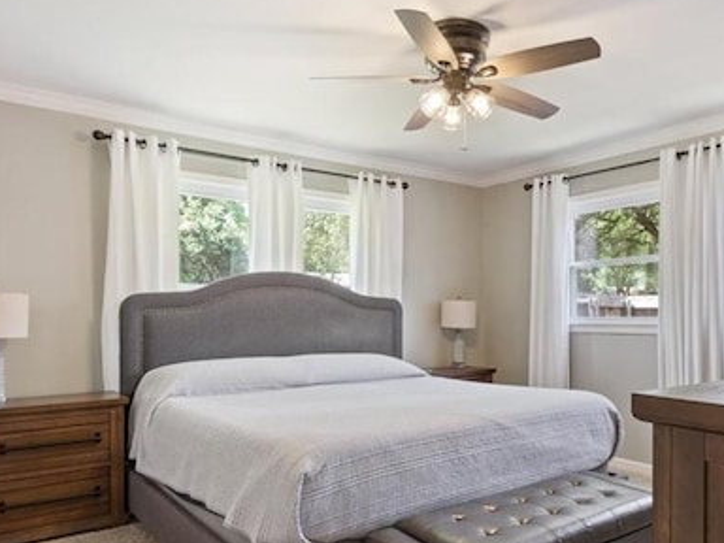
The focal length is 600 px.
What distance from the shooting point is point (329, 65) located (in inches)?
130

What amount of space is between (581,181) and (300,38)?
9.23ft

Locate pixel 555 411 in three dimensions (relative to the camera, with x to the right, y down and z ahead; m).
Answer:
(0.91, 0.66, 2.71)

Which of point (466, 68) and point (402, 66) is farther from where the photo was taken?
point (402, 66)

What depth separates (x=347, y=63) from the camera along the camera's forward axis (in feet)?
10.7

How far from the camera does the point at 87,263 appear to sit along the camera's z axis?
400 cm

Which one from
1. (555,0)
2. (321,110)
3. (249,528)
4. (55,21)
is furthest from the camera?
(321,110)

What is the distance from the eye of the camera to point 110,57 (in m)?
3.34

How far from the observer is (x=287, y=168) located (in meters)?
4.62

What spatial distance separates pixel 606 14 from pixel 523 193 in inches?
112

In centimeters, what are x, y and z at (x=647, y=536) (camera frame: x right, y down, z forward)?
(112, 104, 219)

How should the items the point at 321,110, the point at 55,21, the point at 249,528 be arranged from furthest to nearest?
the point at 321,110, the point at 55,21, the point at 249,528

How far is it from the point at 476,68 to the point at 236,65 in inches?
52.9

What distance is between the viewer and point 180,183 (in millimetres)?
4316

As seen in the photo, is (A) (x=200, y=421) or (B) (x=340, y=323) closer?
(A) (x=200, y=421)

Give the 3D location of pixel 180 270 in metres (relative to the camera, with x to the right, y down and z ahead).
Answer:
(-1.22, 0.01, 4.29)

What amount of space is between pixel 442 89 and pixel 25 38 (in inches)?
79.5

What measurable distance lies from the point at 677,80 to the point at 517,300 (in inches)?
99.6

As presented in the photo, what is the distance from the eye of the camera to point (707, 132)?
3.90 metres

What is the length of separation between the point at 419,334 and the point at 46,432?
296 cm

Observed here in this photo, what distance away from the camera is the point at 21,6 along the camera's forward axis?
2.86 meters

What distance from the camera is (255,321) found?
14.1 ft

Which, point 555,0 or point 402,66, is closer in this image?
point 555,0
